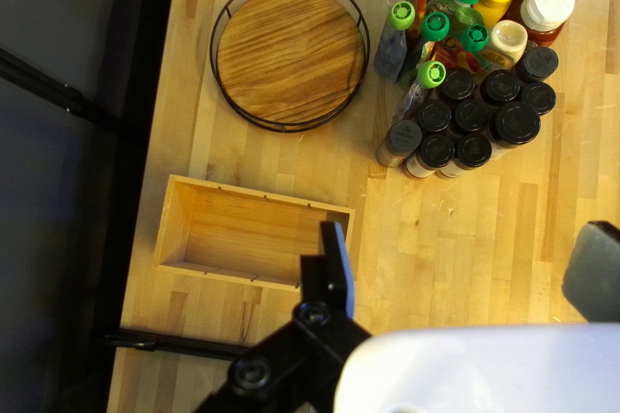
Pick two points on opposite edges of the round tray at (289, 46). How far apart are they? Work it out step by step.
Real span ≈ 24.7 cm
Edge pixels: (210, 59), (368, 59)
Apparent span = 368 - 210 = 158 px
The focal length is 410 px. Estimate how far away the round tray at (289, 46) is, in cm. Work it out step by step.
Distance from the camera = focal length * real span / apparent span = 410 * 24.7 / 158 = 64.1 cm
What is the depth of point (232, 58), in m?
0.647
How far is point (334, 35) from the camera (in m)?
0.639
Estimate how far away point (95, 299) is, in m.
0.820
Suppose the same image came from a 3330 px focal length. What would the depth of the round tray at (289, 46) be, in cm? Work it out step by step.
Distance from the camera = focal length * real span / apparent span = 3330 * 24.7 / 158 = 520.6 cm
